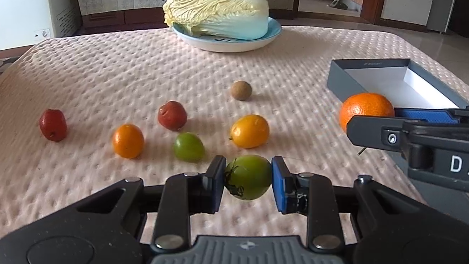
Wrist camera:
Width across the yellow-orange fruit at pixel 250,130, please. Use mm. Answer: 39 millimeters
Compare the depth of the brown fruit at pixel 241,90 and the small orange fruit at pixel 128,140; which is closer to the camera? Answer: the small orange fruit
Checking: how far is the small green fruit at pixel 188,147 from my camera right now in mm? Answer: 230 millimeters
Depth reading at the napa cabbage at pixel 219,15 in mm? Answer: 444 millimeters
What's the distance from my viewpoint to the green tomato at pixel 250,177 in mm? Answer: 130 millimeters
